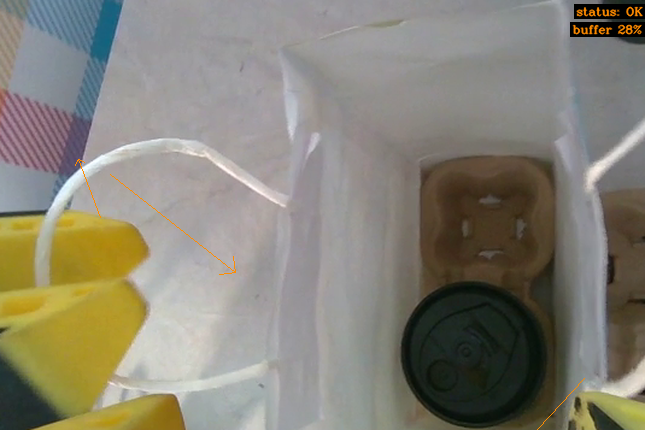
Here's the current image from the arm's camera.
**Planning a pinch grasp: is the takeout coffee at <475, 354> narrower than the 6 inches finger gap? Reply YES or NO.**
YES.

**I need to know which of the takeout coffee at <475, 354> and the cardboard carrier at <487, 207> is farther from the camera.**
The cardboard carrier.

